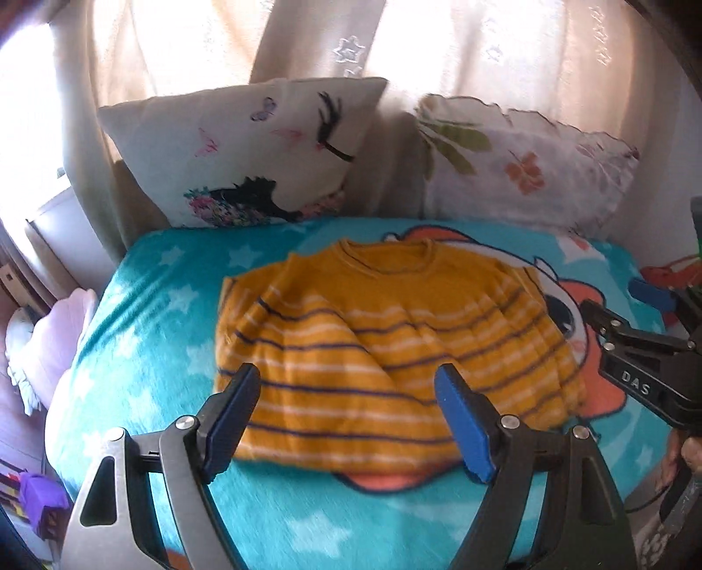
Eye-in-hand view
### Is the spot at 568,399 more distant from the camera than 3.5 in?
Yes.

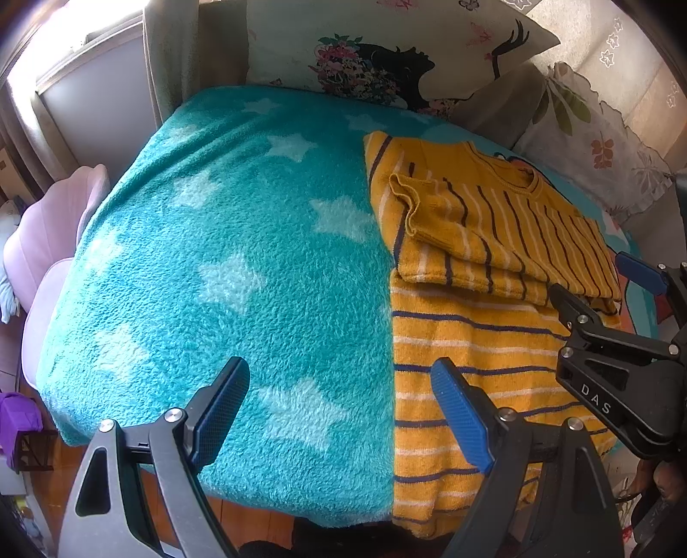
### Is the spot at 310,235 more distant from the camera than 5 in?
Yes.

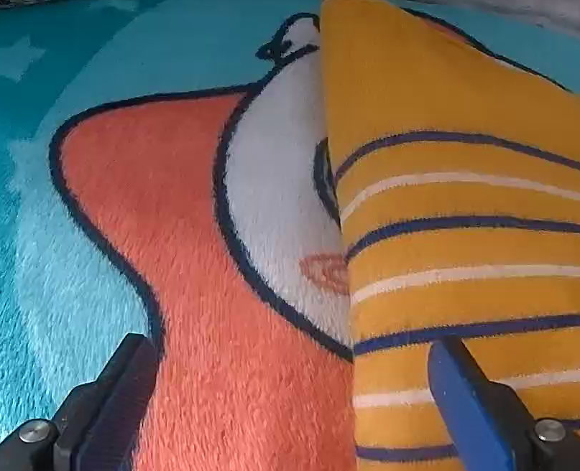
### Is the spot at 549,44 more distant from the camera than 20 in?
No.

